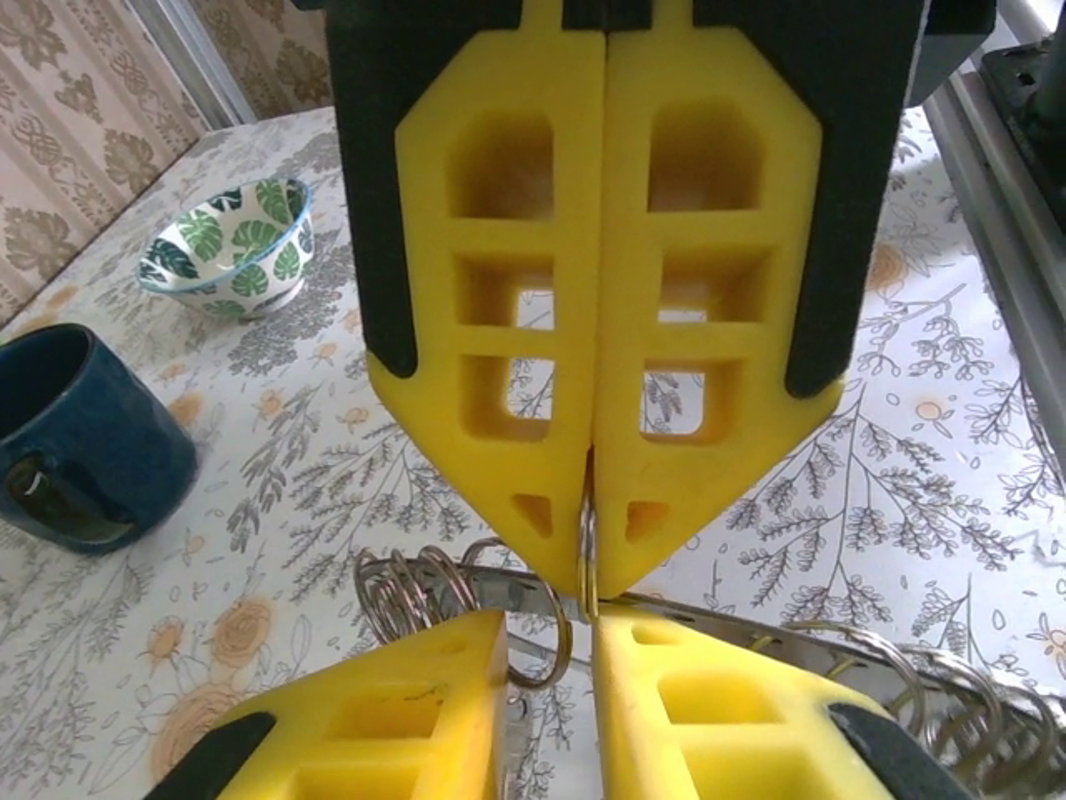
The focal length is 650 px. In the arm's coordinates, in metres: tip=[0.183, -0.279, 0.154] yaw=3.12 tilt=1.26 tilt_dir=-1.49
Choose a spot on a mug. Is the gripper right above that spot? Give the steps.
Mug: pixel (74, 437)
Where the gripper would land: (551, 638)
Gap right in the picture ≈ -0.232 m
Gap up in the picture ≈ 0.147 m
Picture right, in the arm's axes = (cos(yaw), sin(yaw)) = (cos(3.12), sin(3.12)) = (-1.000, 0.022)
Picture up, in the arm's axes = (-sin(yaw), cos(yaw)) = (-0.022, -1.000)
Move = gap right * picture right + gap up * picture up = -0.232 * (-1.000, 0.022) + 0.147 * (-0.022, -1.000) = (0.229, -0.152) m
Goal = tip + move = (0.183, -0.279) + (0.229, -0.152) = (0.412, -0.431) m
Distance to move = sqrt(0.229^2 + (-0.152)^2) = 0.275 m
Lined up (within 0.02 m)? 0.275 >= 0.02, so no
